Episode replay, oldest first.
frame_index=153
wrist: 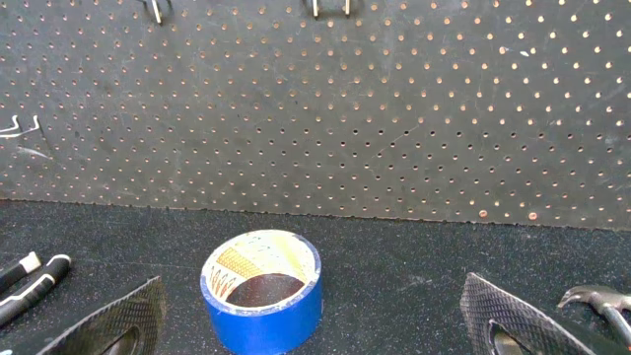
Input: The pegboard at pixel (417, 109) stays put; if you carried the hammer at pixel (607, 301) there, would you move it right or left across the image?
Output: left
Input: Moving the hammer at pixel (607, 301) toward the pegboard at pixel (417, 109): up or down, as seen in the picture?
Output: up
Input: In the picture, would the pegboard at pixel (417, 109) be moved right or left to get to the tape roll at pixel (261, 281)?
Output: left
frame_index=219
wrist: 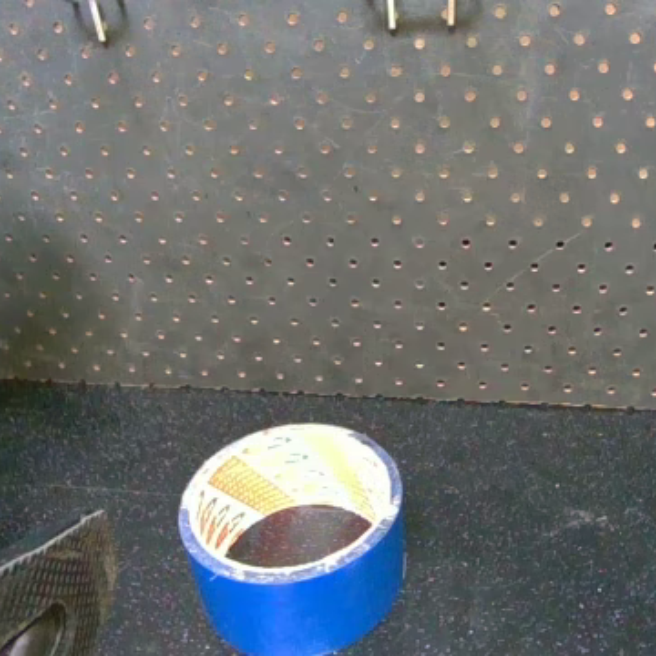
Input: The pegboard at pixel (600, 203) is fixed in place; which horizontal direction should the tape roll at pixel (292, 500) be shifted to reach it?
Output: right
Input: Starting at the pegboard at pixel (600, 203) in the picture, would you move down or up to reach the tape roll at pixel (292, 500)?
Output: down
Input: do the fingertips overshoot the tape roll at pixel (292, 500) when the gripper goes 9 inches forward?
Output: Yes.
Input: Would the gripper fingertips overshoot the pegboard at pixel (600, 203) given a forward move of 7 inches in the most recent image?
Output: No.
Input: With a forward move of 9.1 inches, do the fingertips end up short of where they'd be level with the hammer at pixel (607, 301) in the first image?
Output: No.
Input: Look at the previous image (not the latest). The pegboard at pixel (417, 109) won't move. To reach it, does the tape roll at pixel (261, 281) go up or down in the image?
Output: up
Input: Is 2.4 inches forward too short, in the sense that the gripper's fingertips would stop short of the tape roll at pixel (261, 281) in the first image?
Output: Yes.
